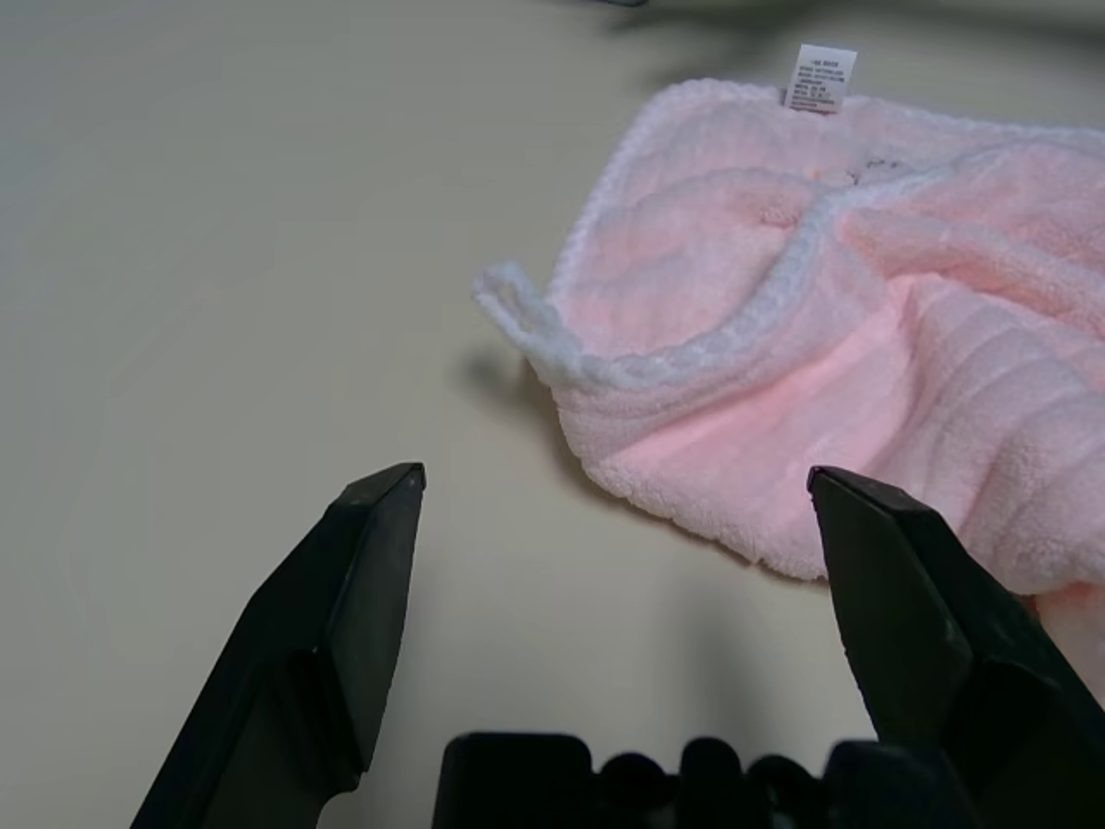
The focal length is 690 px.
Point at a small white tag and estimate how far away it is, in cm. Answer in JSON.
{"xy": [822, 69], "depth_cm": 31.1}
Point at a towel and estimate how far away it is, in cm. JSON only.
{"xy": [860, 289], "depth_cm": 23.0}
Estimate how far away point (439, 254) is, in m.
0.266
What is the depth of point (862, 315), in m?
0.227
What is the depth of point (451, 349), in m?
0.233
